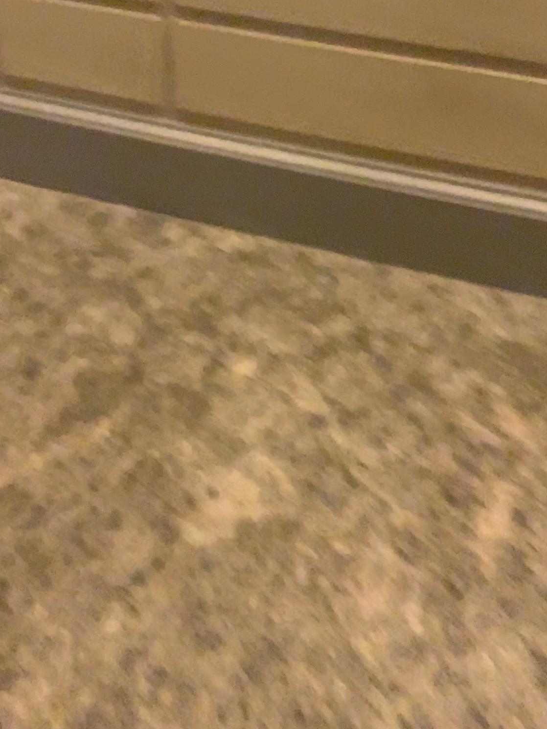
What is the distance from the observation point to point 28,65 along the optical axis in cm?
245

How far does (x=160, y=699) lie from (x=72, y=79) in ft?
6.16

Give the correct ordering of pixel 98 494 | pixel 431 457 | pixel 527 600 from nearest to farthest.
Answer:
pixel 527 600 → pixel 98 494 → pixel 431 457

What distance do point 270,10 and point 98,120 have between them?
67 centimetres

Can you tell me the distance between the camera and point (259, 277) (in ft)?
7.56

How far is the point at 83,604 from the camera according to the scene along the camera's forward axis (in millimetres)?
1451

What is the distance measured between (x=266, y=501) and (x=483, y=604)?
1.54 feet

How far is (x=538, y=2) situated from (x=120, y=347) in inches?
53.7

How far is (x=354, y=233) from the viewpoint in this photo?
7.89ft

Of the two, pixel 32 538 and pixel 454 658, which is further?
pixel 32 538

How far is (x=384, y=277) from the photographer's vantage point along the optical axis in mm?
2352

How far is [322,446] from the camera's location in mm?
1804

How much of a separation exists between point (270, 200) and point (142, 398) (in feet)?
2.80

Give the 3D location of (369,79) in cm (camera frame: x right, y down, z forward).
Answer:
(27, -80, 215)

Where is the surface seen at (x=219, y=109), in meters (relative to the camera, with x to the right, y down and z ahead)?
(-0.17, -0.78, 2.34)

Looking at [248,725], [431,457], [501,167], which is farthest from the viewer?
[501,167]

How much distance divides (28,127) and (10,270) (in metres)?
0.58

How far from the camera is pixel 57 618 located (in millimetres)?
1426

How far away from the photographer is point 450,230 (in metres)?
2.31

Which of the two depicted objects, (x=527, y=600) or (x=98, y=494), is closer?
(x=527, y=600)

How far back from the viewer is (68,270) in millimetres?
2264

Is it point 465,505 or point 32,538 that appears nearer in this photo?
point 32,538

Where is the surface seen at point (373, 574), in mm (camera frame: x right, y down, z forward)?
(193, 406, 1547)
